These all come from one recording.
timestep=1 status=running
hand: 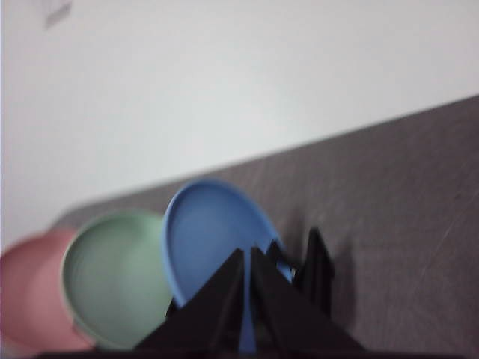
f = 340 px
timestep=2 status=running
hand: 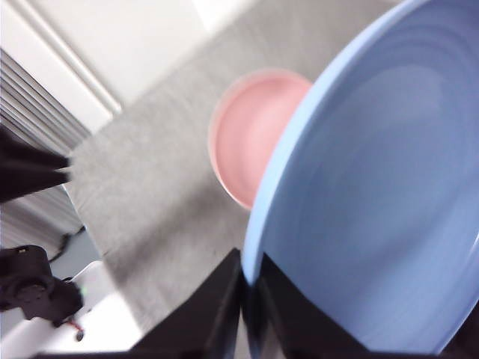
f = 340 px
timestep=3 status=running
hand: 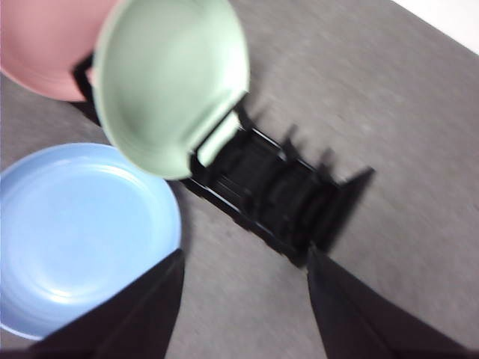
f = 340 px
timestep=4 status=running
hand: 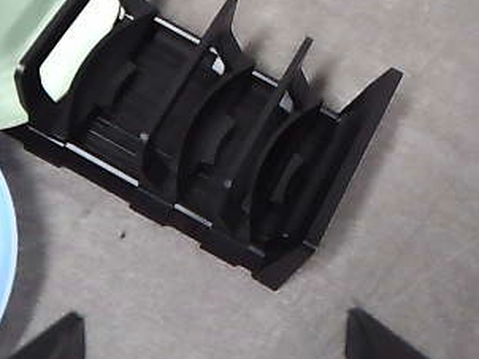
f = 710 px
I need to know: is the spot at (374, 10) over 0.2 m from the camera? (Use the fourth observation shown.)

yes

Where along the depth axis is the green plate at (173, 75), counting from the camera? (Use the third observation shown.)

I'd estimate 0.365 m.

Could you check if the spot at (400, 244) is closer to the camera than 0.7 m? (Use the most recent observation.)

yes

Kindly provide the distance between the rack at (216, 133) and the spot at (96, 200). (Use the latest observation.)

About 0.081 m.

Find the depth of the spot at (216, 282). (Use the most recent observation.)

Estimated at 0.409 m.

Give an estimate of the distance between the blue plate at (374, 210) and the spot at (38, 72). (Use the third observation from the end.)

Approximately 1.475 m.

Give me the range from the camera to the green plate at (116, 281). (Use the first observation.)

It's roughly 0.436 m from the lens.

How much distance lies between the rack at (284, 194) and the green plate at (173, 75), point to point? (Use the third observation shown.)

Roughly 0.189 m in a straight line.

